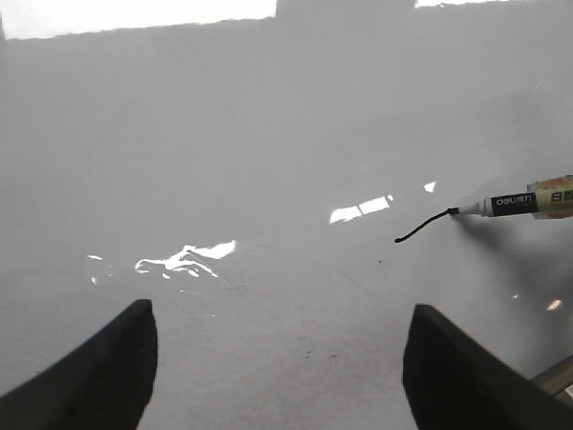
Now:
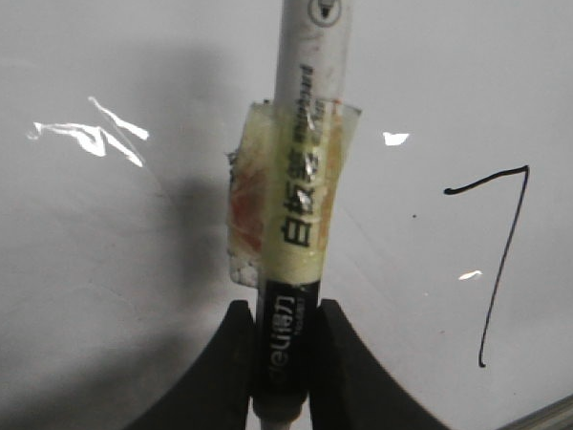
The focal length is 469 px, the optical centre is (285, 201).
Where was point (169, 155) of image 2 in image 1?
[230, 267]
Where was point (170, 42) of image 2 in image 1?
[217, 215]
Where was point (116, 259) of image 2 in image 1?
[218, 325]
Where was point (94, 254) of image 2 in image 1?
[207, 325]
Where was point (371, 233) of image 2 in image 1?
[354, 278]
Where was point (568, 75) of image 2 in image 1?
[457, 147]
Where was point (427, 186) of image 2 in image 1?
[381, 242]
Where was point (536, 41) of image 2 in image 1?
[423, 138]
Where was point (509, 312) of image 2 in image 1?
[479, 307]
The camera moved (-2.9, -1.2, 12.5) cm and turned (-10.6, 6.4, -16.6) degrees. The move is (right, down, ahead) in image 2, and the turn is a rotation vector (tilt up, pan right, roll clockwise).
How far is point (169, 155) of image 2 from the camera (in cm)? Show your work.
In image 1: (230, 267)
Lens distortion: small
With the camera's turn undone = (230, 267) rotated by (10.6, -6.4, 16.6) degrees = (173, 155)
Parallax in x = 173 − 169 = 4 px, too small to triangulate
Depth by eye ≈ 12.9 cm
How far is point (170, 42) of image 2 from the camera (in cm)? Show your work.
In image 1: (217, 215)
Lens distortion: small
With the camera's turn undone = (217, 215) rotated by (10.6, -6.4, 16.6) degrees = (173, 99)
Parallax in y = 99 − 42 = 57 px
Pixels from centre = 99 − 201 = -102 px
Depth = (focal length × move down − pixels from centre × move ahead) ÷ parallax = (469 × (-1.2) − (-102) × 12.5) ÷ 57 = (-562.8 − (-1275)) ÷ 57 = 712.2 ÷ 57 = 12.5 cm
